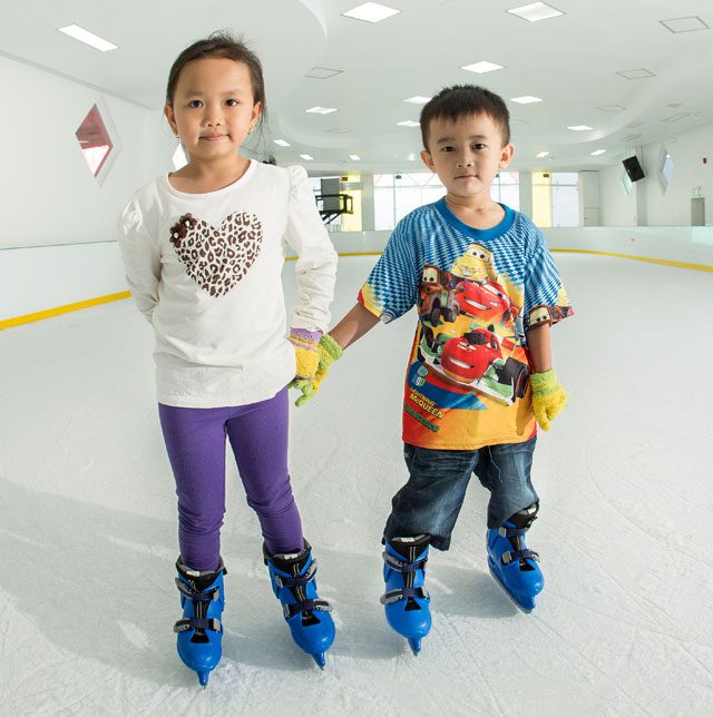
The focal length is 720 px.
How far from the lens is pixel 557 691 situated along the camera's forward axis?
1.18 metres

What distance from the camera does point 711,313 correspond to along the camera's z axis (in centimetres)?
563

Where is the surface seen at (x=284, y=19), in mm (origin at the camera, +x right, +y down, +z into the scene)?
(-650, -3067, 6484)

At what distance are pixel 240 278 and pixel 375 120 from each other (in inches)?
519

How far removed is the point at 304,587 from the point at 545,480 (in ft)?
3.36

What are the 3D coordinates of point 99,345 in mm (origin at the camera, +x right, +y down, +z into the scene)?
(-1782, -89, 4977)

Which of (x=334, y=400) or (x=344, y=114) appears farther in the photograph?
(x=344, y=114)

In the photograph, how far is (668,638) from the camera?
132 cm

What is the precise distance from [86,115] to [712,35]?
24.2 ft

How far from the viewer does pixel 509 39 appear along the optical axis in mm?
7992

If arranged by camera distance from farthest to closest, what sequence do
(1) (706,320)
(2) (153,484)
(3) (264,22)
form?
(3) (264,22)
(1) (706,320)
(2) (153,484)

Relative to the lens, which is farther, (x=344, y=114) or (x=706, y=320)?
(x=344, y=114)

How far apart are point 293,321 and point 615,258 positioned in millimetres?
15022

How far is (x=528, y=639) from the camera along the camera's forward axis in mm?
1325

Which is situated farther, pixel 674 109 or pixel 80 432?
pixel 674 109

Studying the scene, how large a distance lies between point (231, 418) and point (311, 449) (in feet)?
4.13

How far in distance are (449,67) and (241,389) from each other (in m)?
9.04

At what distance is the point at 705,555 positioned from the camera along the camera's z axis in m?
1.63

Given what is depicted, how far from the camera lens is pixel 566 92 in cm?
1127

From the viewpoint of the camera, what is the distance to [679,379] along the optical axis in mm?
3350

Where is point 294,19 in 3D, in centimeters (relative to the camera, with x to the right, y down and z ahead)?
(-56, -308, 651)

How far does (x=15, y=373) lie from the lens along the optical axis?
13.1ft

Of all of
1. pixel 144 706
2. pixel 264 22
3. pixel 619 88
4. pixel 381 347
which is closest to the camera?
pixel 144 706
